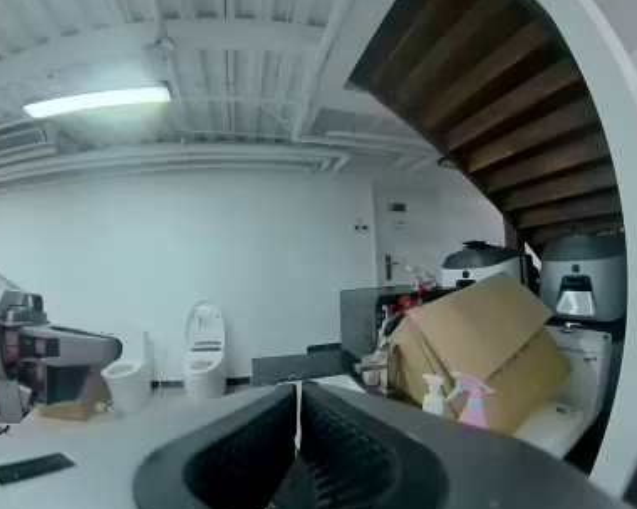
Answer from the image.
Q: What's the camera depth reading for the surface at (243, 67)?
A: 5.6 feet
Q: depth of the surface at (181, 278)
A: 8.2 feet
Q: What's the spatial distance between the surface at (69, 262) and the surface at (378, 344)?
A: 10.7 feet
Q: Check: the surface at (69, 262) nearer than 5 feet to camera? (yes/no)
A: no
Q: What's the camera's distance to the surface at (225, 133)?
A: 8.2 feet
